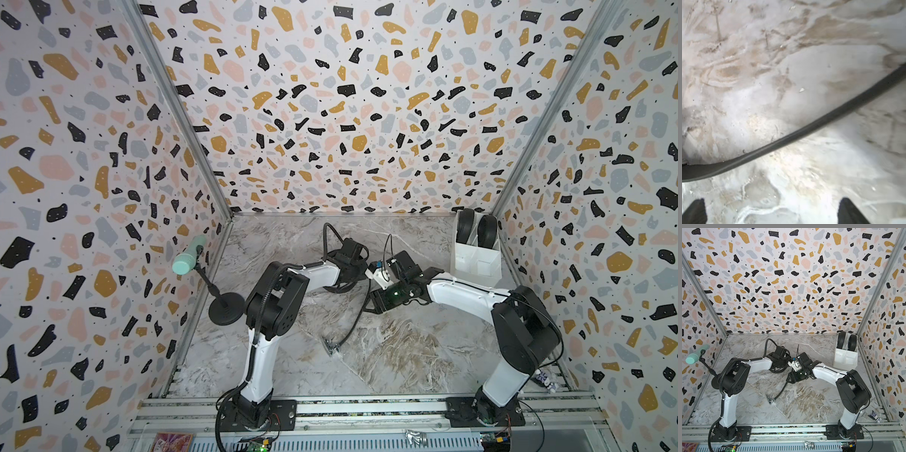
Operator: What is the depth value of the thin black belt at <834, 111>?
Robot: ~15 centimetres
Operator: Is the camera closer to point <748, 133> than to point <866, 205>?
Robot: no
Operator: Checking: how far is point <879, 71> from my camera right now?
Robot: ~14 centimetres
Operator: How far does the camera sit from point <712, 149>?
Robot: ~20 centimetres
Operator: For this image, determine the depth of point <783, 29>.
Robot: ~16 centimetres
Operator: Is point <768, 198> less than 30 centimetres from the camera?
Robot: yes
